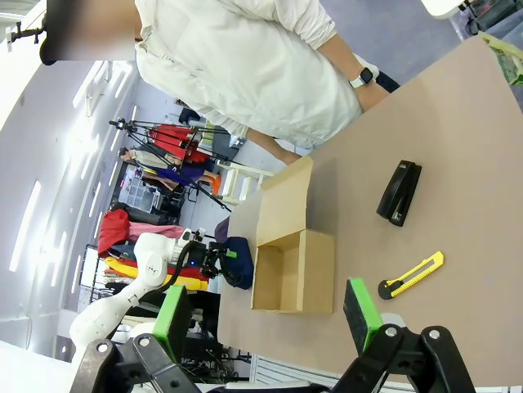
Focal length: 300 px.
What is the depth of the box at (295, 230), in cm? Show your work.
Actual span ≈ 40.5 cm
Opposite edges: (291, 312), (299, 159)
Apparent span = sqrt((299 - 291)^2 + (312 - 159)^2) = 153 px
Distance = focal length * actual span / apparent span = 300 * 40.5 / 153 = 79.4 cm
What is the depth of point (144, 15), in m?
0.522
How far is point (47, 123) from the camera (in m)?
2.812
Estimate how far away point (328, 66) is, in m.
0.667
